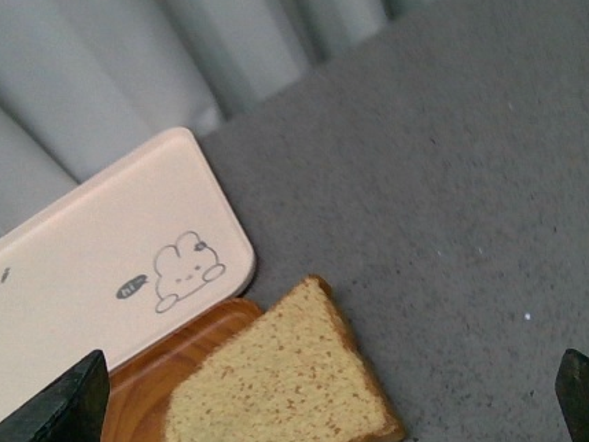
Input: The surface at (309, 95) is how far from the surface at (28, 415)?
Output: 20.0 inches
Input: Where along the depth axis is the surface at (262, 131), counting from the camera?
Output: 21.7 inches
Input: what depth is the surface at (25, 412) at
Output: 3.1 inches
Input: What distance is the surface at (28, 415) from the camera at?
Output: 3.1 inches
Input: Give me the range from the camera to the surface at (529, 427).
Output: 11.1 inches
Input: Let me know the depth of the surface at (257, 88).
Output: 24.0 inches
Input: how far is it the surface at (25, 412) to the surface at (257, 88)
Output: 22.1 inches
